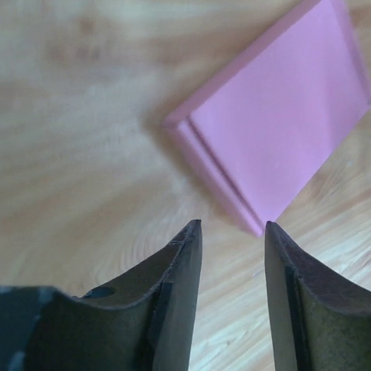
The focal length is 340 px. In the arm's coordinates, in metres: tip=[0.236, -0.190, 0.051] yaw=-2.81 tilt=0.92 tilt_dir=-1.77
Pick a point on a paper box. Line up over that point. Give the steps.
Paper box: pixel (280, 116)
Spot straight below the gripper: (186, 209)
Offset right in the image ≈ 0.044 m
Offset up in the image ≈ 0.051 m
Image right, in the arm's axes = (cos(yaw), sin(yaw)) = (cos(-2.81), sin(-2.81)) = (-0.946, -0.326)
Image up, in the arm's axes = (-sin(yaw), cos(yaw)) = (0.326, -0.946)
Move = offset right × image right + offset up × image up = 0.044 × (-0.946, -0.326) + 0.051 × (0.326, -0.946) = (-0.025, -0.063) m
New position = tip + move = (0.236, -0.190) + (-0.025, -0.063) = (0.211, -0.253) m
Distance to move = √((-0.025)² + (-0.063)²) = 0.068 m
Lined up before moving (within 0.02 m)? 0.068 ≥ 0.02, so no
